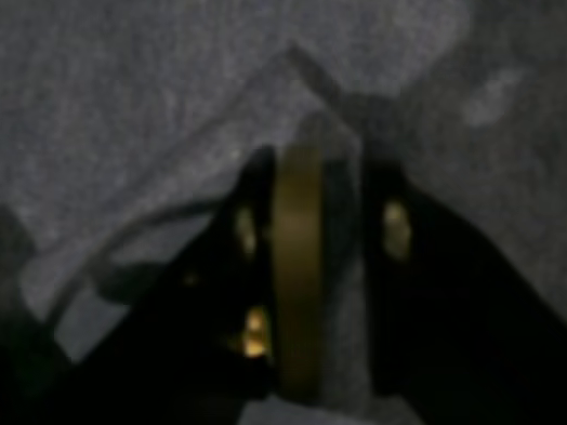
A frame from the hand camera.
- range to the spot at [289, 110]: 138 mm
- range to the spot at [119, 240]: 154 mm
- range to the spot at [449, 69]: 129 mm
